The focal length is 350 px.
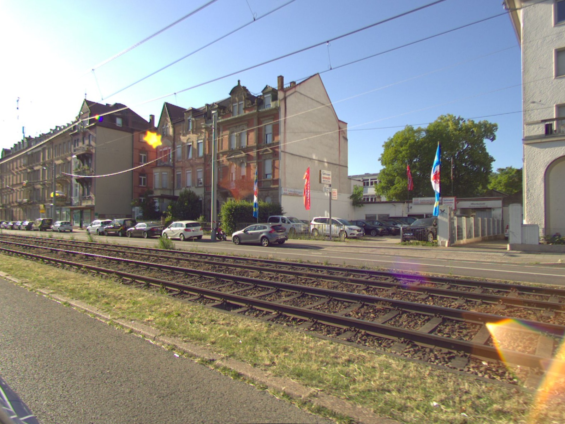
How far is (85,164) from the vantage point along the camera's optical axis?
53.5 m

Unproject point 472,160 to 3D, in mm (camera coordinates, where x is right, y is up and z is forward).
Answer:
(30761, 8061, 57444)

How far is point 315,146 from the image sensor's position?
41.1 meters

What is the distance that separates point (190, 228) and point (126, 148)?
32.9 metres

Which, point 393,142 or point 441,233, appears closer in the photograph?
point 441,233

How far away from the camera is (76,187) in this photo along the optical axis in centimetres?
5445

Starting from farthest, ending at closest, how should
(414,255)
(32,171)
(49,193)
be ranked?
(32,171) > (49,193) > (414,255)

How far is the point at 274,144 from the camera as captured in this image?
3657 cm

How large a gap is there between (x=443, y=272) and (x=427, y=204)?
1354 inches

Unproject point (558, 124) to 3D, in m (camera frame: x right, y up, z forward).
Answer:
(17.08, 5.26, 22.03)

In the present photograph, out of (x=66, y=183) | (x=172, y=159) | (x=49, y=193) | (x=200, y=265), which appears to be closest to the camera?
(x=200, y=265)

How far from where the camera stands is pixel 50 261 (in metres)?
12.3

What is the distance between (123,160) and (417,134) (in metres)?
46.2

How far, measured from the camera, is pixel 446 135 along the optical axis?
53.4 metres

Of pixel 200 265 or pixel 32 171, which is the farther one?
pixel 32 171

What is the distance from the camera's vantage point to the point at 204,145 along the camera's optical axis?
44.1 metres

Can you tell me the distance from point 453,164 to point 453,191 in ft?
15.7

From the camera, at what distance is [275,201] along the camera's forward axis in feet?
119

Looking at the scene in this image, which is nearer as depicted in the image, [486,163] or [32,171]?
[486,163]

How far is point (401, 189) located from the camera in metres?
55.2

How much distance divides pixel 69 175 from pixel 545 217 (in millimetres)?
62228

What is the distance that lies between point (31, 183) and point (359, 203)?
65.2 meters

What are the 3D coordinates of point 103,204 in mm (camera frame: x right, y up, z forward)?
(-26400, 1120, 51638)
